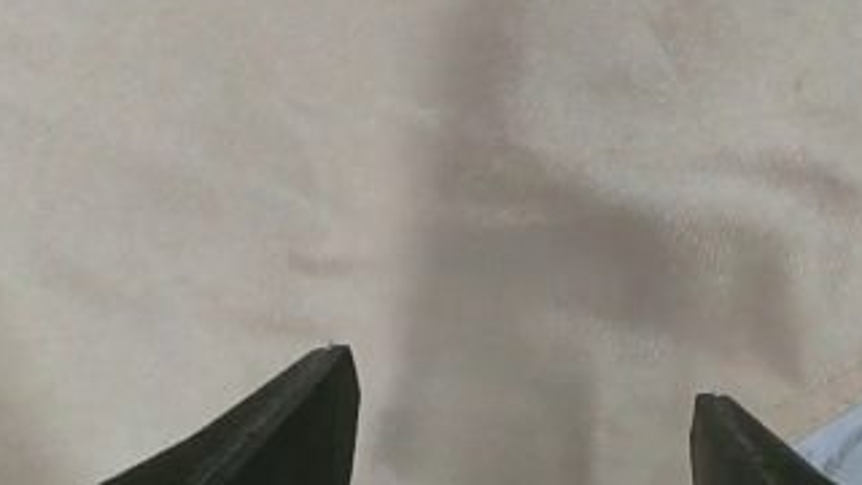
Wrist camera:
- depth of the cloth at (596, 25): 18.8 cm
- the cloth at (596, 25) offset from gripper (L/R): Right 1.4 cm
